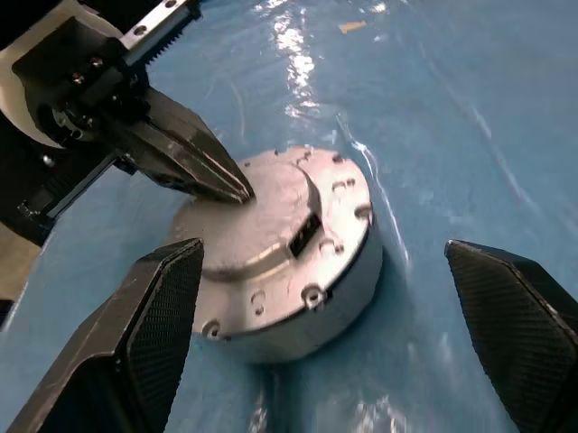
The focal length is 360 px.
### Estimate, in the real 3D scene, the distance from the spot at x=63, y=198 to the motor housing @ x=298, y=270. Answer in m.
0.098

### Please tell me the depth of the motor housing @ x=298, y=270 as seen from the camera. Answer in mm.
114

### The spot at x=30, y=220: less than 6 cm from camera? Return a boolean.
false

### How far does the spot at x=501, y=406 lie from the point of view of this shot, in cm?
10.8

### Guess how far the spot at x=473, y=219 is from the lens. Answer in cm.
15.5

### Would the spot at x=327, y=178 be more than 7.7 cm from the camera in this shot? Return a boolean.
true

